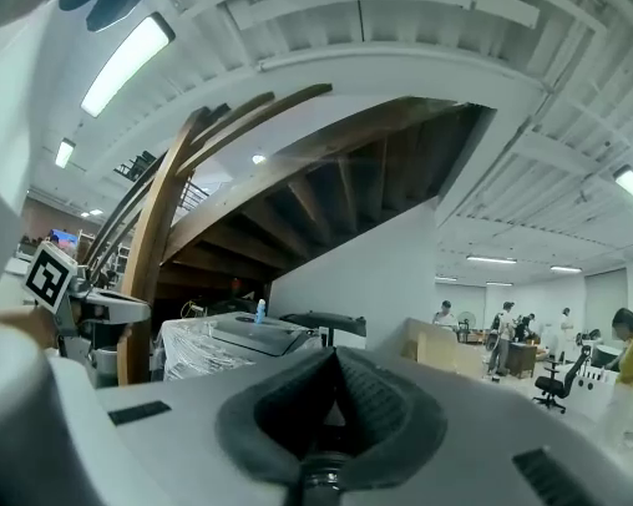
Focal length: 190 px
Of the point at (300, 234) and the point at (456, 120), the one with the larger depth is the point at (300, 234).
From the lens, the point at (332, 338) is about 1.3 meters away.
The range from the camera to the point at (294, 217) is 1.3 meters.
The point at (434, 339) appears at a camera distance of 1.1 meters.
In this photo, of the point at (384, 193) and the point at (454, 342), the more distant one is the point at (384, 193).
